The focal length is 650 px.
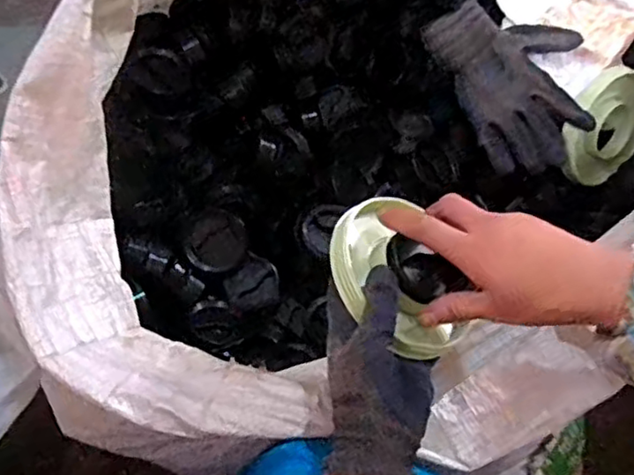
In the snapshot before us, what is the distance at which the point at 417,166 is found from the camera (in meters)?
0.767

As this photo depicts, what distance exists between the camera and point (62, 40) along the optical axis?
0.523 m

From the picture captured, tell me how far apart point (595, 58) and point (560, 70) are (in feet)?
0.153

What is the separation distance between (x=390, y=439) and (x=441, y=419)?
105 millimetres

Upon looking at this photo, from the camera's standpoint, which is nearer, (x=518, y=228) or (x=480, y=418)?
(x=518, y=228)

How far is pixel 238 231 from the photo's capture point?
713 millimetres

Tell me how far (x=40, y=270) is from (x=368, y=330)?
0.919 feet

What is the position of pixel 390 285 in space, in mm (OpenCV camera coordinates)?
(50, 34, 443)

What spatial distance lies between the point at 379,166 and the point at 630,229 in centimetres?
30.7

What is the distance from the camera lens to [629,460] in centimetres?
92.0

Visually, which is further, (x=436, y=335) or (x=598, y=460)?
(x=598, y=460)

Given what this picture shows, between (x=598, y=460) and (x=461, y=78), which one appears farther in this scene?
(x=598, y=460)

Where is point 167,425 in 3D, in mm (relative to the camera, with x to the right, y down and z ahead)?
(-114, 143, 486)

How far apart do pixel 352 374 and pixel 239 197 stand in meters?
0.341

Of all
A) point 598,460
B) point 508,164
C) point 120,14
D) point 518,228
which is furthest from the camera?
point 598,460

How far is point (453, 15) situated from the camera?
29.66 inches

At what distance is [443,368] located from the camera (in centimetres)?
58.1

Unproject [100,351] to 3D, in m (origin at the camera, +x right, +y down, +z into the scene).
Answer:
(-0.181, 0.096, 0.536)

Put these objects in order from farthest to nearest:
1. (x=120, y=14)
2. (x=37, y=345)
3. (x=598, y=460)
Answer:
(x=598, y=460), (x=120, y=14), (x=37, y=345)

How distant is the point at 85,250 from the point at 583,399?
1.449 ft

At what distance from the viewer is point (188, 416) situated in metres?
0.483

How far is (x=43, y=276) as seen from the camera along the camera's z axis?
531 millimetres

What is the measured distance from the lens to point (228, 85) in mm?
729
